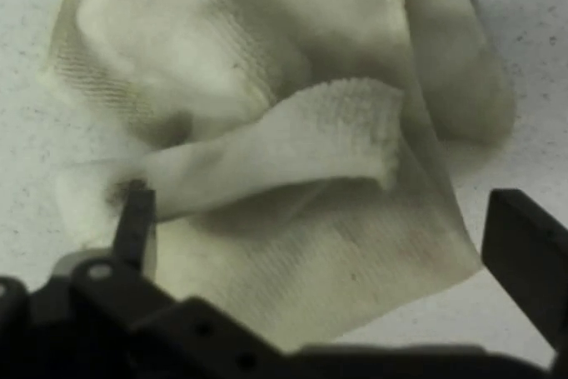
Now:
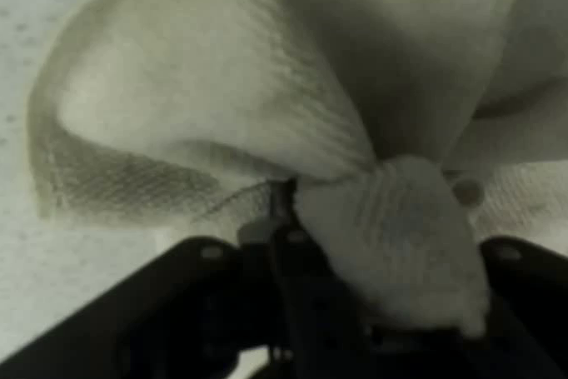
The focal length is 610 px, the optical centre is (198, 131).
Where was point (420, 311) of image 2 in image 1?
on the gripper
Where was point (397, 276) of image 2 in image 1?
on the gripper
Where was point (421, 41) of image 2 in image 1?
out of view
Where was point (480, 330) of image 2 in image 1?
on the gripper
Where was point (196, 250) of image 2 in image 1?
on the gripper
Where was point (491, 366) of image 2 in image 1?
on the gripper
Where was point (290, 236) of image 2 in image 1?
on the gripper
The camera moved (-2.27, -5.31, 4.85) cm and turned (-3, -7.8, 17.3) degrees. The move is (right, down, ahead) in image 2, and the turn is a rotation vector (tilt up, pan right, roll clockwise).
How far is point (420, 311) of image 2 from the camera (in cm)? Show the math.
Same point in image 1: it moves with the camera, so can't triangulate
Estimated depth ≈ 10.0 cm
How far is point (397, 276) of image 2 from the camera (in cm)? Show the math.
Same point in image 1: it moves with the camera, so can't triangulate
Estimated depth ≈ 10.9 cm
